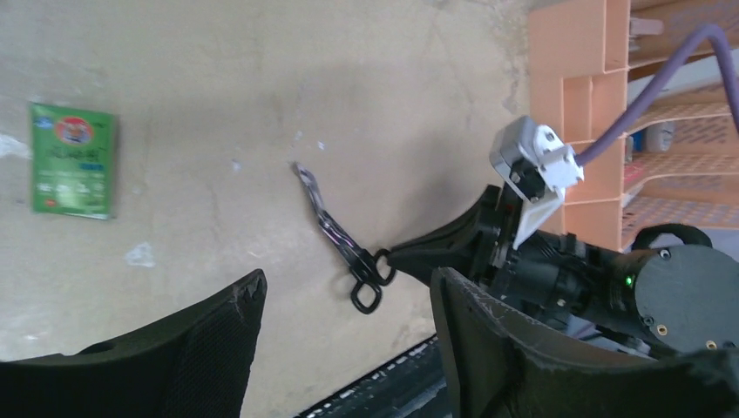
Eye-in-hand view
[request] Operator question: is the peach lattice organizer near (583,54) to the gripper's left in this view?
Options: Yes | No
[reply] No
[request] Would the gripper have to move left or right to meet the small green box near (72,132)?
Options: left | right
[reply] left
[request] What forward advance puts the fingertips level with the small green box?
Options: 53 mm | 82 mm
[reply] 82 mm
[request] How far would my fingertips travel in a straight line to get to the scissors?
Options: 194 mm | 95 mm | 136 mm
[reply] 194 mm
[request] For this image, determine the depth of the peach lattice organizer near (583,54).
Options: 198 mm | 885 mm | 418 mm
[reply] 418 mm
